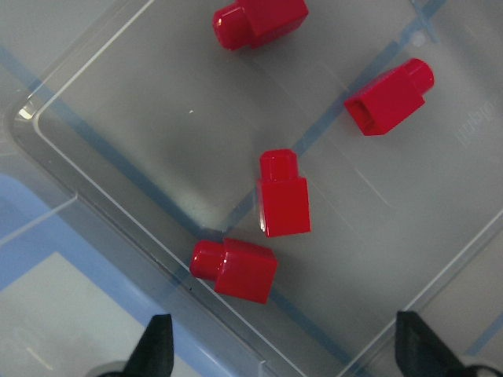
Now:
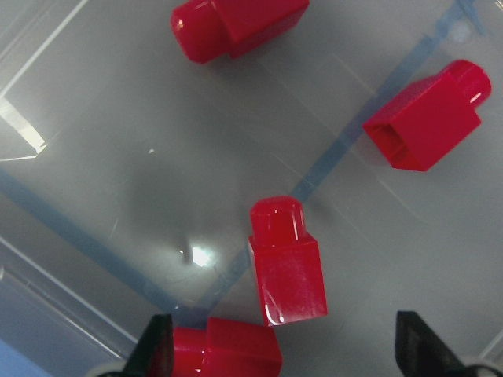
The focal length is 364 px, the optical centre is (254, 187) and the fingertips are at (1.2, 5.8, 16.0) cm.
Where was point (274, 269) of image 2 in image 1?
[274, 196]
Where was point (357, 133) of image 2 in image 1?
[340, 109]
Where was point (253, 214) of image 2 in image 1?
[261, 159]
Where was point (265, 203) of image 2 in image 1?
[270, 152]
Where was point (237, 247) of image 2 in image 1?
[249, 187]
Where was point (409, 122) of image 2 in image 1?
[374, 99]
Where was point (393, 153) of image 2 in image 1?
[364, 125]
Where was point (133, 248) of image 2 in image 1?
[171, 183]
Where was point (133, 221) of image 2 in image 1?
[172, 164]
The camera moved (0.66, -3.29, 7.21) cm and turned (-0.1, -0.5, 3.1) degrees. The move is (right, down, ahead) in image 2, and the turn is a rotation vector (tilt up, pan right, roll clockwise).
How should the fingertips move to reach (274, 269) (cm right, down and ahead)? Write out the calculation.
Same point in image 1: (274, 196)
Lens distortion: small
With the camera's turn undone = (274, 196) rotated by (0.1, 0.5, -3.1) degrees = (278, 194)
Disparity in y = 194 − 269 = -75 px
Pixels from centre = 194 − 187 = 7 px
Depth = (focal length × move down − pixels from centre × move ahead) / disparity = (364 × (-3.29) − 7 × 7.21) / (-75) = (-1197.56 − 50.47) / (-75) = -1248.03 / (-75) = 16.6 cm
Right of the camera = (x − centre x) × depth / focal length = (274 − 254) × 16.6 / 364 = 0.9 cm
Down from the camera = (y − centre y) × depth / focal length = (269 − 187) × 16.6 / 364 = 3.7 cm
Offset = (right, down, depth) − fingertips = (0.9, 3.7, 16.6) − (1.2, 5.8, 16.0) = (-0.3, -2.1, 0.6) cm
Would closing now pinch that exact spot? no
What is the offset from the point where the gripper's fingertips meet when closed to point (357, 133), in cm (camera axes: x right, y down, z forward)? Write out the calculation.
Same point in image 1: (340, 109)
Lens distortion: small
With the camera's turn undone = (340, 109) rotated by (0.1, 0.5, -3.1) degrees = (339, 104)
Disparity in y = 104 − 133 = -29 px
Pixels from centre = 104 − 187 = -83 px
Depth = (focal length × move down − pixels from centre × move ahead) / disparity = (364 × (-3.29) − (-83) × 7.21) / (-29) = (-1197.56 − (-598.43)) / (-29) = -599.13 / (-29) = 20.7 cm
Right of the camera = (x − centre x) × depth / focal length = (357 − 254) × 20.7 / 364 = 5.9 cm
Down from the camera = (y − centre y) × depth / focal length = (133 − 187) × 20.7 / 364 = -3.1 cm
Offset = (right, down, depth) − fingertips = (5.9, -3.1, 20.7) − (1.2, 5.8, 16.0) = (4.7, -8.9, 4.7) cm
Would closing now pinch that exact spot? no
